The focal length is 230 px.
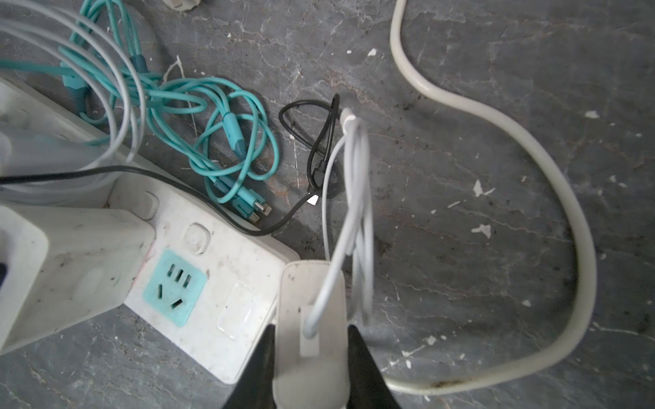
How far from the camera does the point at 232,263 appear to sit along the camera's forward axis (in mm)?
136

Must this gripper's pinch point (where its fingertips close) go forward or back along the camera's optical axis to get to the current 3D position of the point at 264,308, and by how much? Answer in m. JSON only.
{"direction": "forward", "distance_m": 0.037}

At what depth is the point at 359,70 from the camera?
0.531 ft

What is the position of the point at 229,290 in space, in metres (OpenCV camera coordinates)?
(-0.049, 0.048, 0.135)

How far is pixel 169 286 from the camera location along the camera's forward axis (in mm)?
141

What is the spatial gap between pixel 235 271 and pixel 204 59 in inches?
6.20

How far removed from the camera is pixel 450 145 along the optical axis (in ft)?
0.491

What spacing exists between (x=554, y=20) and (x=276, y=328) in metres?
0.231

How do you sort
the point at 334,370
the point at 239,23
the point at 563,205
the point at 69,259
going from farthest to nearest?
the point at 239,23
the point at 563,205
the point at 69,259
the point at 334,370

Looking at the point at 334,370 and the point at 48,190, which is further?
the point at 48,190

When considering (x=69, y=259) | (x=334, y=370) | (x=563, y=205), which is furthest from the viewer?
(x=563, y=205)

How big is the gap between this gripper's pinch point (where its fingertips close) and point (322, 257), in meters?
0.066

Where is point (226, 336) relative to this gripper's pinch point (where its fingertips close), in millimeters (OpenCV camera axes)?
(-50, 22, 40)

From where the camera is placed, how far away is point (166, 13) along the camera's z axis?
19.1 cm

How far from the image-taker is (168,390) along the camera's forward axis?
0.560 feet

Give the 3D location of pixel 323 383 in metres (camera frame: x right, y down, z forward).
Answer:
(0.003, 0.055, 0.075)

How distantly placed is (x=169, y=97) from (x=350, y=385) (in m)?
0.186

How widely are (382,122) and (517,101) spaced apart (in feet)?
0.273

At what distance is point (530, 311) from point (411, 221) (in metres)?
0.083

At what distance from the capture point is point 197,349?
136 millimetres

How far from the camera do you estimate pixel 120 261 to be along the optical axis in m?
0.128

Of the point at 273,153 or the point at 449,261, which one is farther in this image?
the point at 273,153

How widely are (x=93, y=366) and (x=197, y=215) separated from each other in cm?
15.9

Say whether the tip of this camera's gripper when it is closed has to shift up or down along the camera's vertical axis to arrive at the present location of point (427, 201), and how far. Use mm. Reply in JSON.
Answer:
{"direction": "up", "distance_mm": 52}

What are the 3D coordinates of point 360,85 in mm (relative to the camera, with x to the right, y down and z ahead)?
(33, -78, 161)

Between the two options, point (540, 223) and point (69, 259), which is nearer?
point (69, 259)

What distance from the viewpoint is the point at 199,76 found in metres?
0.183
